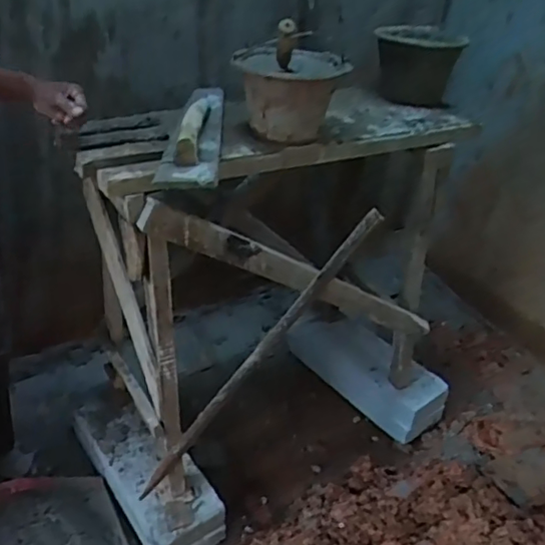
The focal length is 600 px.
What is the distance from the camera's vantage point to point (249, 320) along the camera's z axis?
2.225 metres

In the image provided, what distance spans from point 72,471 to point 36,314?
493 mm

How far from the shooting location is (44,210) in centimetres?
174.5

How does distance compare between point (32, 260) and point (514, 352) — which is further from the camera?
point (514, 352)

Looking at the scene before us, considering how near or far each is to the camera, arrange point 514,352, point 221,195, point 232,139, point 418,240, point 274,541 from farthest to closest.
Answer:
point 514,352, point 221,195, point 418,240, point 274,541, point 232,139

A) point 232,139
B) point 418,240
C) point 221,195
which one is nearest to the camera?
point 232,139

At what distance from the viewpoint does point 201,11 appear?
1.708 meters

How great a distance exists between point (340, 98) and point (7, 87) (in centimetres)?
84.8

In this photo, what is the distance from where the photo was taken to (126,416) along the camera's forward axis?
68.22 inches

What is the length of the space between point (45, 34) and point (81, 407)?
1.032 meters

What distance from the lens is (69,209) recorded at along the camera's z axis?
5.948ft

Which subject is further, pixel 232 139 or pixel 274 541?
pixel 274 541

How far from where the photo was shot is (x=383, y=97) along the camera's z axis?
1.597 metres

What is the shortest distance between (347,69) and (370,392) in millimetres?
1103

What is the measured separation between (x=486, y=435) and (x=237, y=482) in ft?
2.558

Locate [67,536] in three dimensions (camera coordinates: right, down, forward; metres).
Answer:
(-0.486, 0.626, 1.421)

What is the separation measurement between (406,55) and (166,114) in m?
0.617

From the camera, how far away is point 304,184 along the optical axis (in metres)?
2.087

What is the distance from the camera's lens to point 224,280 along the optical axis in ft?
7.589

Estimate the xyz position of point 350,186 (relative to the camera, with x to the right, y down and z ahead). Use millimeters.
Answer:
(250, -276, 1930)

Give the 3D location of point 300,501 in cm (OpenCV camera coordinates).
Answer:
(7.6, 63.1, 165.4)

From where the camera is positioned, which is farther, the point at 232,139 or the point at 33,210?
the point at 33,210

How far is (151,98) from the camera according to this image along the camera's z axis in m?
1.715
